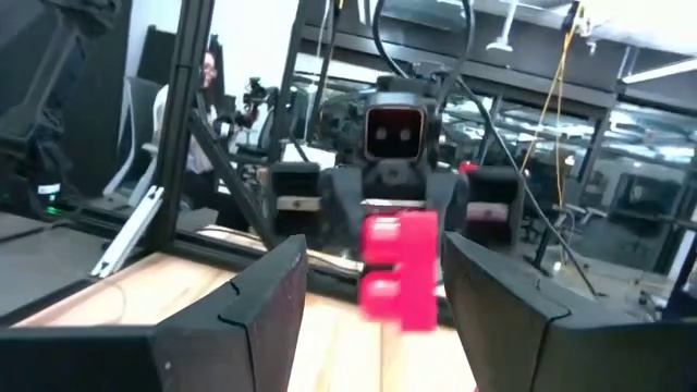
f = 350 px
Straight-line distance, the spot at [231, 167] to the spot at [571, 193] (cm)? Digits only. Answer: 473.9
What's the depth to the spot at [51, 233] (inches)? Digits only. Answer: 21.6
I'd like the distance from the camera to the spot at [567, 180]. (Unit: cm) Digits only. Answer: 425.6
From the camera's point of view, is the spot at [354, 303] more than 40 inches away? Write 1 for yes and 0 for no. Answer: 0
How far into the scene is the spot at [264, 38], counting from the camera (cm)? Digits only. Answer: 273.7
